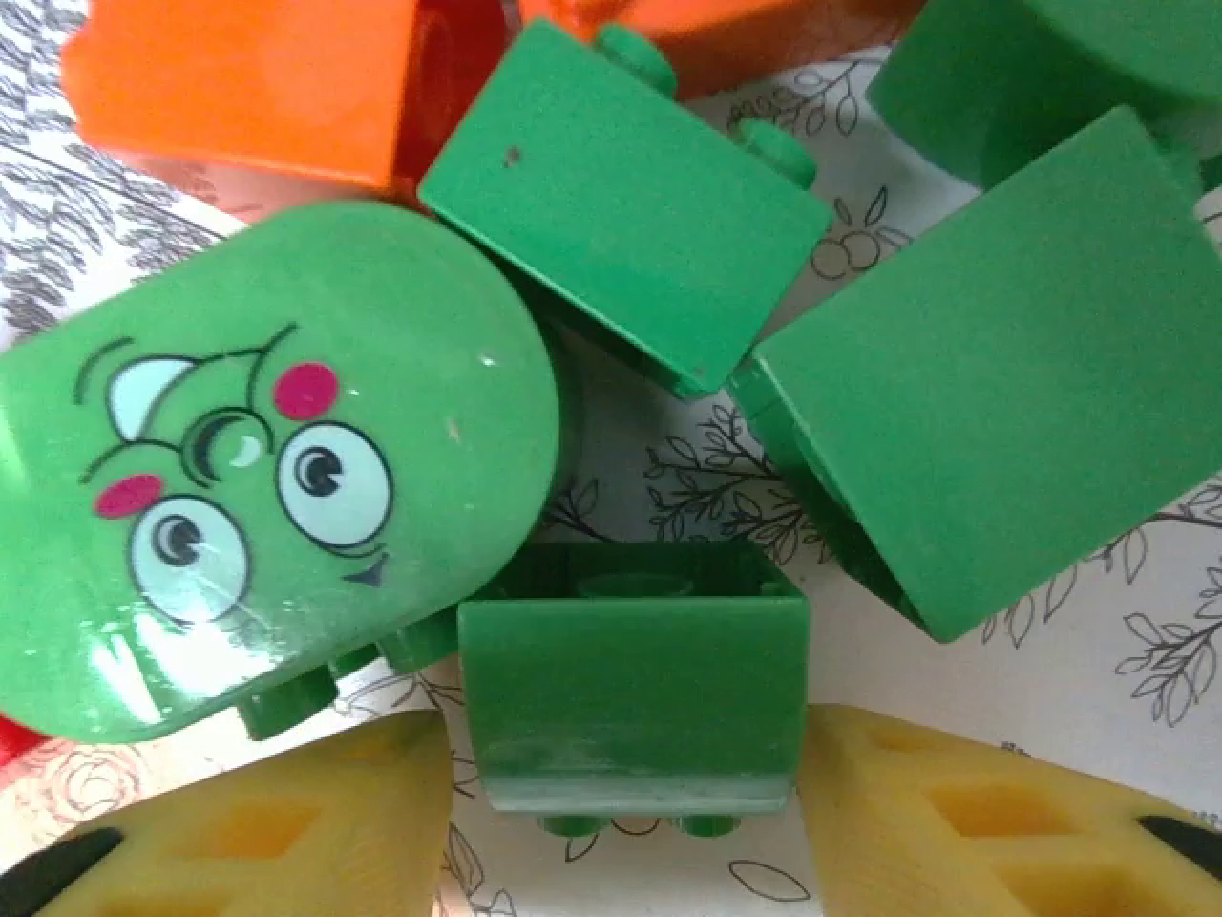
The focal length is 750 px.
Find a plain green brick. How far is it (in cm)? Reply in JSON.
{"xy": [631, 669], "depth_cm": 6.8}
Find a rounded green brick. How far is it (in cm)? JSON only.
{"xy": [270, 476], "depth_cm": 6.5}
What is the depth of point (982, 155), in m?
0.09
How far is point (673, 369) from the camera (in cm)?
6.5
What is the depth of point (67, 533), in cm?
6.6
